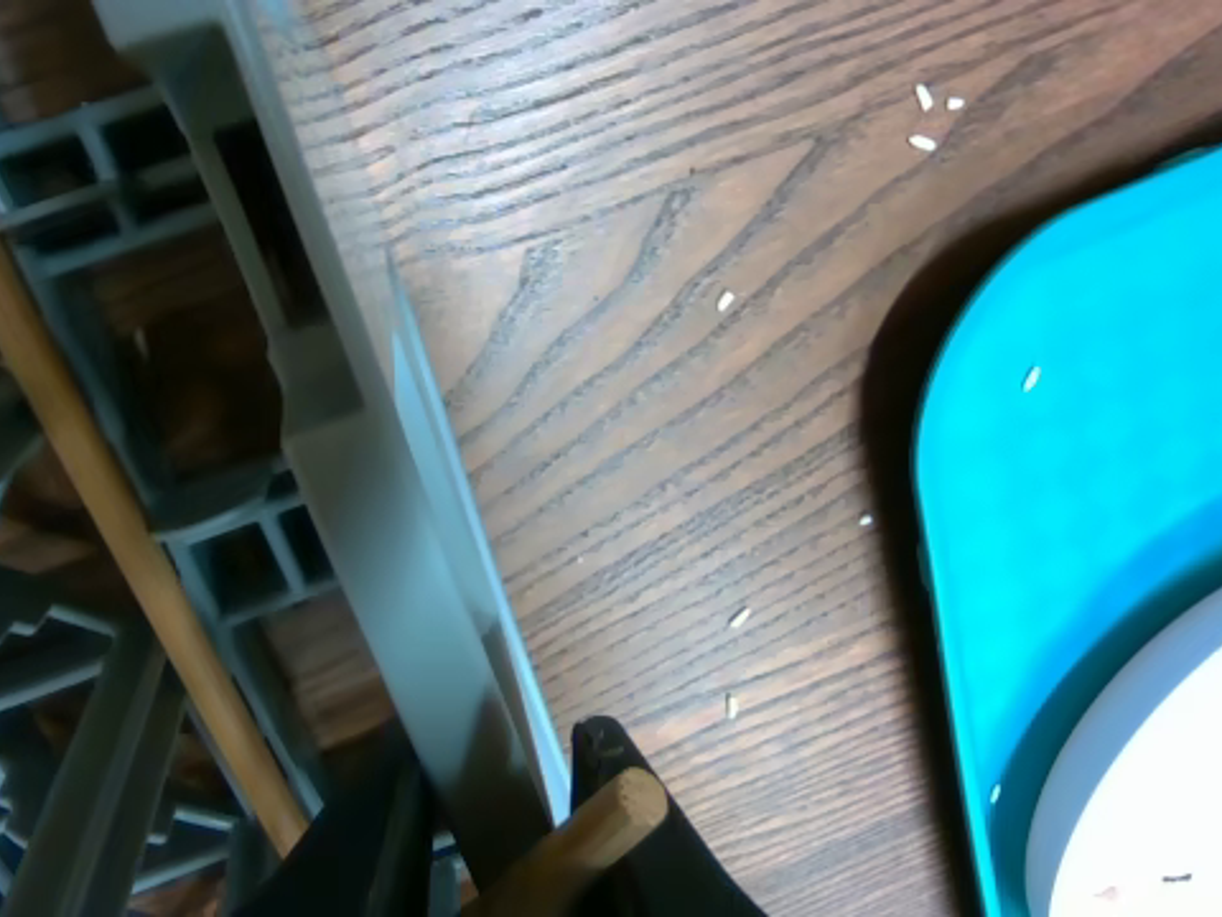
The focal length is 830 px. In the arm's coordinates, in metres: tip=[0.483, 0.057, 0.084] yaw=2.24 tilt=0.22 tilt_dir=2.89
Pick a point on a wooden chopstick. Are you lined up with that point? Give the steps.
Wooden chopstick: at (591, 829)
Going straight down, the gripper lands at: (426, 487)
Gap right in the picture ≈ 0.004 m
Gap up in the picture ≈ 0.011 m (measured in the arm's xy plane; from this camera angle, the point appears below the landing spot)
Picture right, in the arm's axes = (cos(yaw), sin(yaw)) = (cos(2.24), sin(2.24)) = (-0.620, 0.784)
Picture up, in the arm's axes = (-sin(yaw), cos(yaw)) = (-0.784, -0.620)
Move = gap right × picture right + gap up × picture up = 0.004 × (-0.620, 0.784) + 0.011 × (-0.784, -0.620) = (-0.011, -0.004) m
Target = tip + move = (0.483, 0.057) + (-0.011, -0.004) = (0.472, 0.053) m
Length of the move = √((-0.011)² + (-0.004)²) = 0.012 m
Lined up (within 0.02 m)? 0.012 < 0.02, so yes
